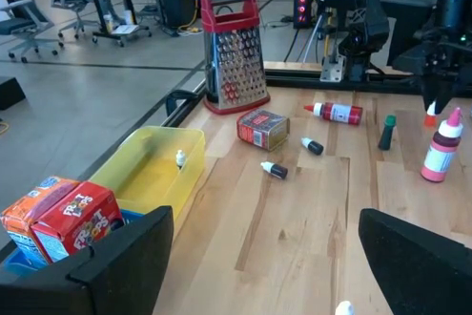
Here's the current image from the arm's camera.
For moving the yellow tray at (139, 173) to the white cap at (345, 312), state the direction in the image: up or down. down
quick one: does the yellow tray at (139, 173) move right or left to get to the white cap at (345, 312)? right
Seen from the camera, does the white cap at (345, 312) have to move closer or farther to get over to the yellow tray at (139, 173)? farther
